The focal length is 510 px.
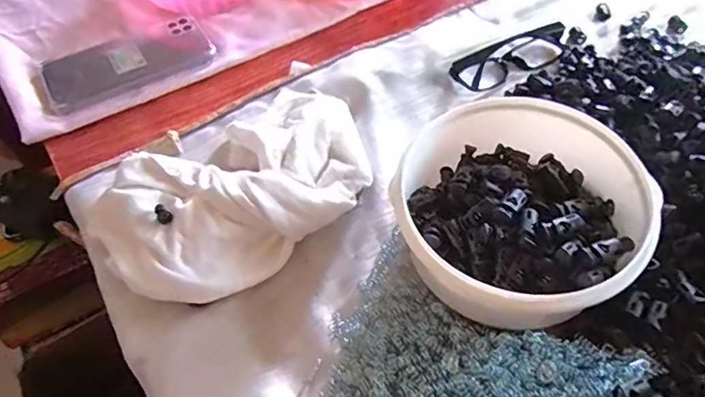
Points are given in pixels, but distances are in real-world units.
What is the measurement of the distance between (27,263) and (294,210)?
539 mm

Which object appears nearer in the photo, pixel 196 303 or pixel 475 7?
pixel 196 303

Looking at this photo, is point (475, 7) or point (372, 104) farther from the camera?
point (475, 7)

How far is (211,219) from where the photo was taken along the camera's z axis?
0.362 meters

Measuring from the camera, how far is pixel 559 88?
46.4cm

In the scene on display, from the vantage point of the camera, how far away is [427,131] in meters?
0.365

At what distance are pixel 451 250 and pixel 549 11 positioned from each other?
14.45 inches

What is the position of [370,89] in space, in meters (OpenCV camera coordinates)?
(0.017, -0.103, 0.481)

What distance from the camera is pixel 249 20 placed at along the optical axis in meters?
0.568

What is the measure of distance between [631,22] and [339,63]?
327 millimetres

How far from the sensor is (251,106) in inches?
19.38

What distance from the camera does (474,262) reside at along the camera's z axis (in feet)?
1.087

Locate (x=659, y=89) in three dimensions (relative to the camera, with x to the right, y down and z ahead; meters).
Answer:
(0.254, -0.090, 0.419)

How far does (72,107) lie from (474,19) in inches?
16.86

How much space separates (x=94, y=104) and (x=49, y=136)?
50 mm

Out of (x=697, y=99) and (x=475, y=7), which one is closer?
(x=697, y=99)

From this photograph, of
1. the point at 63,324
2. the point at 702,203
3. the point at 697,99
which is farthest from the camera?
the point at 63,324

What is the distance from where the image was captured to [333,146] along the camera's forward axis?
0.401 metres

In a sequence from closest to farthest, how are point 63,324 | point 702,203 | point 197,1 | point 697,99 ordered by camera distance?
point 702,203 < point 697,99 < point 197,1 < point 63,324

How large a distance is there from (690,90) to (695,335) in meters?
0.198

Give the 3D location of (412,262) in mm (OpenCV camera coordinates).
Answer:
(46, 49, 387)

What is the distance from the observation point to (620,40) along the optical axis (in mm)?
542

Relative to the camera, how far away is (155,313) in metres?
0.367
